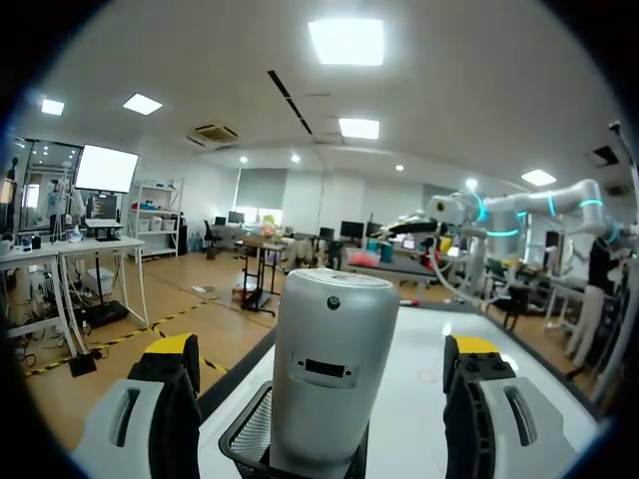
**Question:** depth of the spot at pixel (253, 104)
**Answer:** 92.8 in

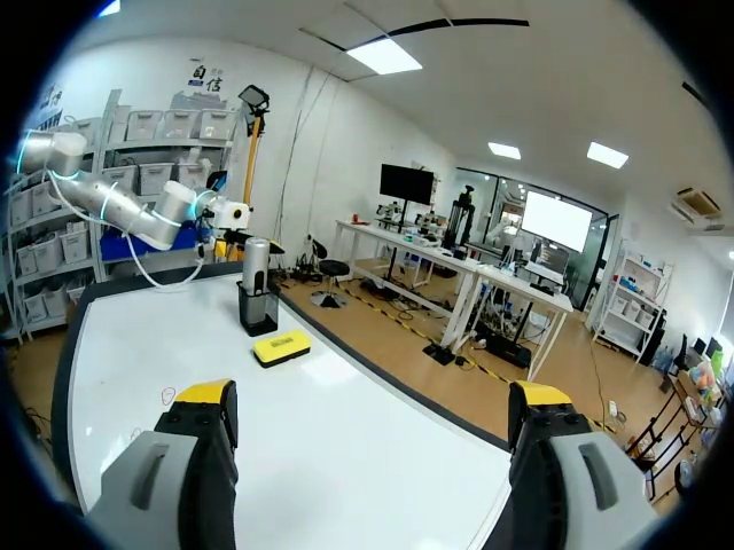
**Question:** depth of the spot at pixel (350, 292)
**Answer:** 107.4 in

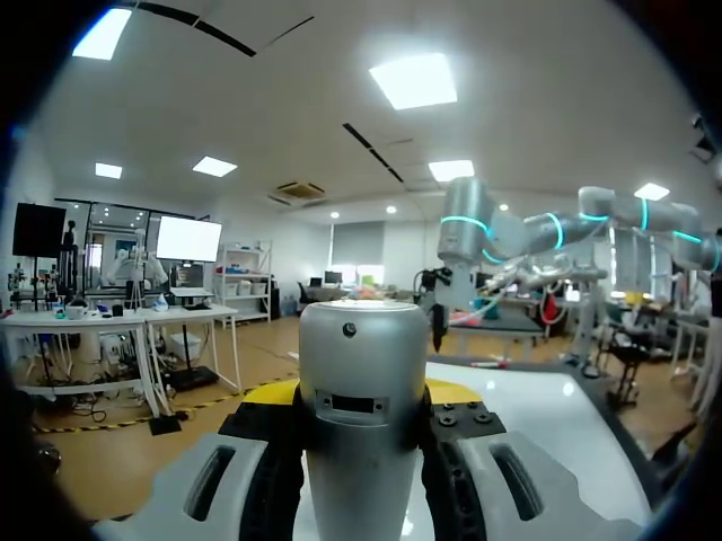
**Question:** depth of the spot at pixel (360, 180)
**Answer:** 145.6 in

